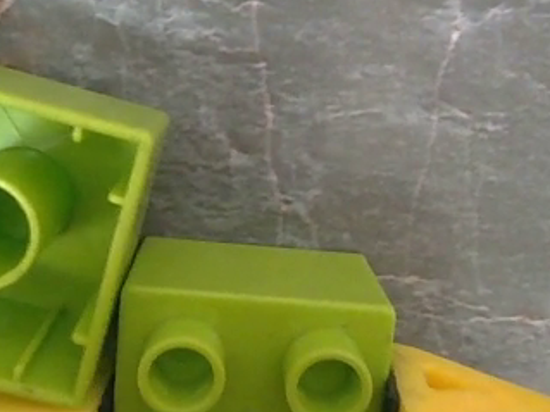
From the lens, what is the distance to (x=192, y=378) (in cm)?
7.9

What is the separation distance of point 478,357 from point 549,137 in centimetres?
3.4

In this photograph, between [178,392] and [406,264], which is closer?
[178,392]

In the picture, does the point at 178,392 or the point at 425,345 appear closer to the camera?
the point at 178,392

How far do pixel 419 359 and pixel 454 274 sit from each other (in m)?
0.016

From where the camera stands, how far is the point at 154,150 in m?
0.072

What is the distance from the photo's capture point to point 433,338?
101 mm

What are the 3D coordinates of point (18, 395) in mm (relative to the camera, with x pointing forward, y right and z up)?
(76, -29, -21)

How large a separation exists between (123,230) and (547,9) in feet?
0.209

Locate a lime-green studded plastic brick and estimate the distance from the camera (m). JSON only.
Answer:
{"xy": [249, 364], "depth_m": 0.080}

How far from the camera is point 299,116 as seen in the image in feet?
0.302

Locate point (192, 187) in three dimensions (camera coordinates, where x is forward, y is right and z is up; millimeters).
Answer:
(94, -12, 3)

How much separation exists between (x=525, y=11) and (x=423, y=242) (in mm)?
35

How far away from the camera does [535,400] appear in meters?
0.078

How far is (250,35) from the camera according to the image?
89 millimetres

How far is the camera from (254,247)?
9.4 cm

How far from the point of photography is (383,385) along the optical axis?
83 mm
